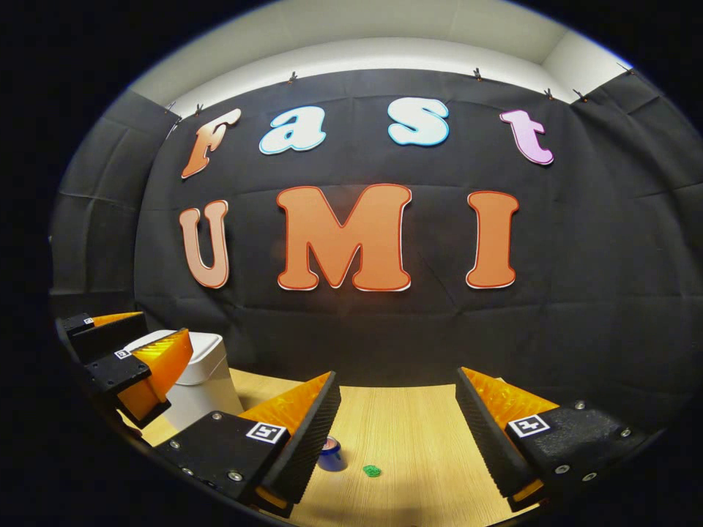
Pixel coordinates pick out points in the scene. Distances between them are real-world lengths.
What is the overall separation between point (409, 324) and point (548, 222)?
537mm

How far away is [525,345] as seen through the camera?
0.53m

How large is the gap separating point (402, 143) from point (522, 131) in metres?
0.43

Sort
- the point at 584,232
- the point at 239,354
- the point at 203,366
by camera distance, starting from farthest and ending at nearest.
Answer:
the point at 239,354 → the point at 584,232 → the point at 203,366

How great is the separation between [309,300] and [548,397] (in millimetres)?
911

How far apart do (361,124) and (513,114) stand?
0.53 m

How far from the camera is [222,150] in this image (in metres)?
0.67

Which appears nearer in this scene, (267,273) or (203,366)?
(203,366)

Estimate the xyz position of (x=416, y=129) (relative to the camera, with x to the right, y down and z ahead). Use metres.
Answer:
(0.169, -0.446, 0.555)

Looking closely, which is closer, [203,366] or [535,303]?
[203,366]

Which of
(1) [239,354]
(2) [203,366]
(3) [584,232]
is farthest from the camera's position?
(1) [239,354]

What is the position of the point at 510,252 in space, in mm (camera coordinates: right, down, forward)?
(420, -39, 520)

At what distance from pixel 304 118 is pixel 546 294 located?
0.98m

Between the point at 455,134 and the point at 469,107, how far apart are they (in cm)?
16.5

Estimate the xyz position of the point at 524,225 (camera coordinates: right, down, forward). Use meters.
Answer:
(0.472, -0.128, 0.509)

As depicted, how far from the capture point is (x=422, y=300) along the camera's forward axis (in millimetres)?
568

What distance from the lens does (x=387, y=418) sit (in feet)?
1.53

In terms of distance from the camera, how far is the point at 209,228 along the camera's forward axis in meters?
0.67

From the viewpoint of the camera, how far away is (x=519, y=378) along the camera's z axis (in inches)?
21.00

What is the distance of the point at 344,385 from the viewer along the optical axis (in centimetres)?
63.9

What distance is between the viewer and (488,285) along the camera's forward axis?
53.5 centimetres

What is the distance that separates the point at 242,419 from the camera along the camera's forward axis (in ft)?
0.23

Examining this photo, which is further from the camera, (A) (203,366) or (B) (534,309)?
(B) (534,309)
